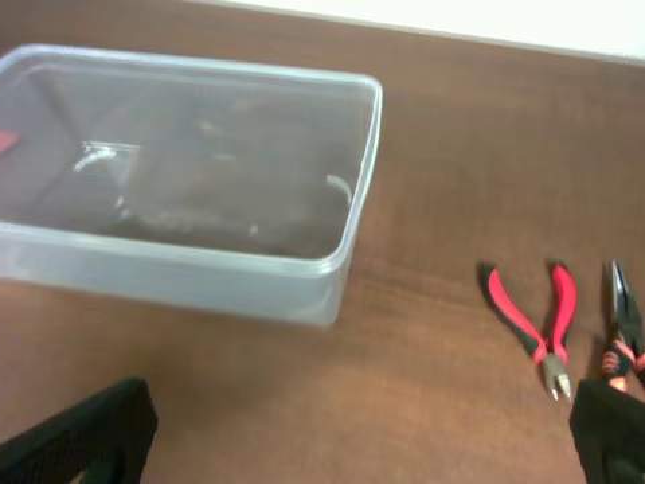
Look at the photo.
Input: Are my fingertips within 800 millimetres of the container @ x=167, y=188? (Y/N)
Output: Y
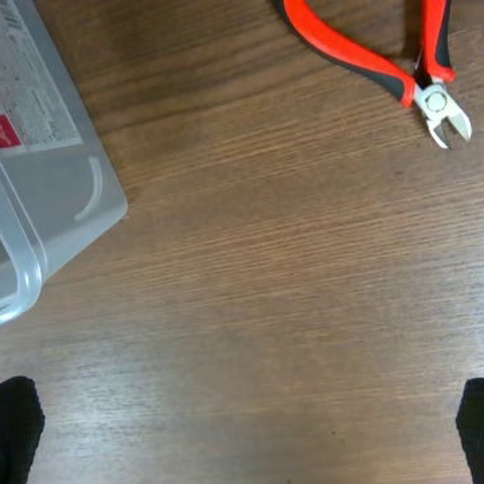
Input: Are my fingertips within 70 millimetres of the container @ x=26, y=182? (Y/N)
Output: N
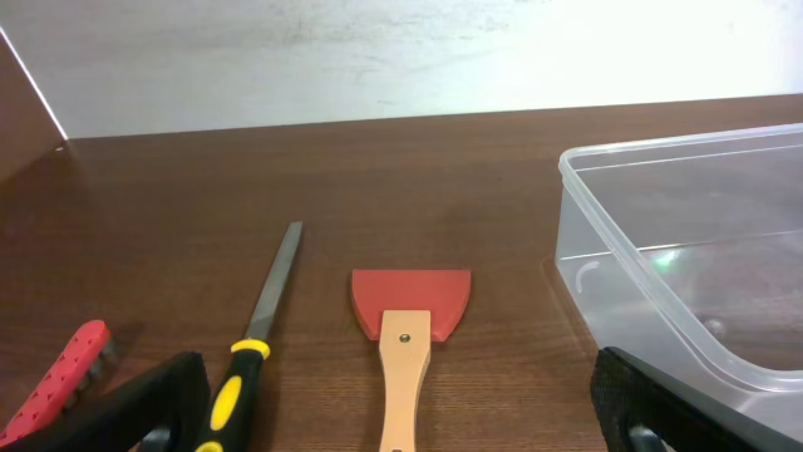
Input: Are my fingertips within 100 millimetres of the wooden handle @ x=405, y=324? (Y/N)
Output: N
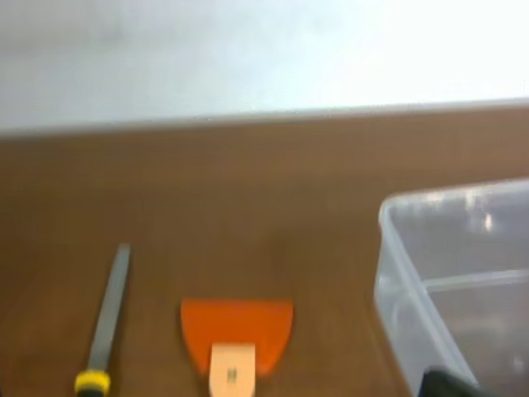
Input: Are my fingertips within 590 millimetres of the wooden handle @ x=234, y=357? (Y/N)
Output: Y
